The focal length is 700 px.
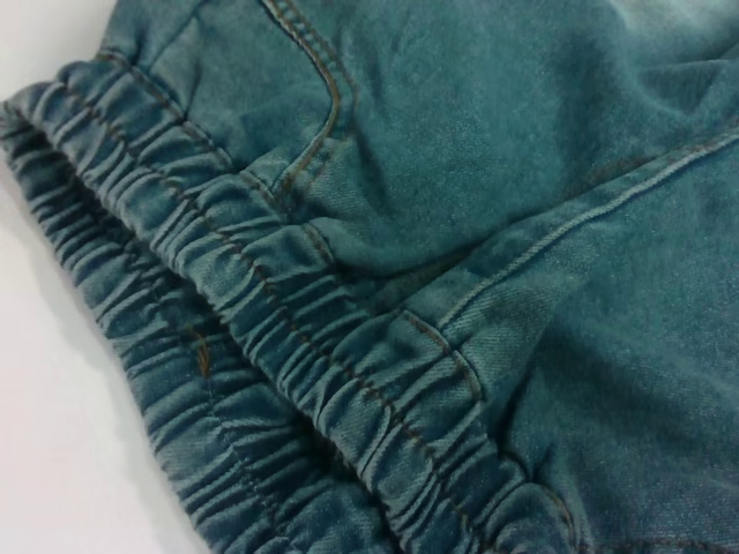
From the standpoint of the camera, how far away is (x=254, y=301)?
0.704ft

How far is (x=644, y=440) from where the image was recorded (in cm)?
23.9

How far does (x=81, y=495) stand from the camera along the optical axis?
19.5 centimetres

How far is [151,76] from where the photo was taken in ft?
0.814

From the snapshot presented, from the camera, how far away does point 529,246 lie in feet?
0.833

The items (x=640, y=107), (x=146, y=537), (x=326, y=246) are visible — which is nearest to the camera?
(x=146, y=537)

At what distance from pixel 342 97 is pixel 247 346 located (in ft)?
0.359

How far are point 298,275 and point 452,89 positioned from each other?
111 millimetres

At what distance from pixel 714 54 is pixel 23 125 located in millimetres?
296

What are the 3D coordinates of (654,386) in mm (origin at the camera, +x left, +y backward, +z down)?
(-101, -244, 36)

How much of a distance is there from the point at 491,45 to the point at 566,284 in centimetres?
11.2

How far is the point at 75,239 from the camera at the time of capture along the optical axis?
0.223 m

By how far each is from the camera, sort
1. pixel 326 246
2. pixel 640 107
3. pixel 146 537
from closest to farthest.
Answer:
1. pixel 146 537
2. pixel 326 246
3. pixel 640 107

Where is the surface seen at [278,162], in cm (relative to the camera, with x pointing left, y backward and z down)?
(2.9, -24.9, -4.2)

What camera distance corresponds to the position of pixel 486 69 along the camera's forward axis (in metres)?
0.291

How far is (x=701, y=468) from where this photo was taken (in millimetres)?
238

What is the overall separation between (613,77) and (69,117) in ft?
0.705

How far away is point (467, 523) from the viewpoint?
0.207 metres

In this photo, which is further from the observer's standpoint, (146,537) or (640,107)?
(640,107)

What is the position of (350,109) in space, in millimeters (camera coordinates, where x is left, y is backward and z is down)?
(4, -268, -65)

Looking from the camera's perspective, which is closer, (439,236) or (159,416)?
(159,416)

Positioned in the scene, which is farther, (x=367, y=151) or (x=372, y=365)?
(x=367, y=151)

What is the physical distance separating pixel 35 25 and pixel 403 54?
13.8cm
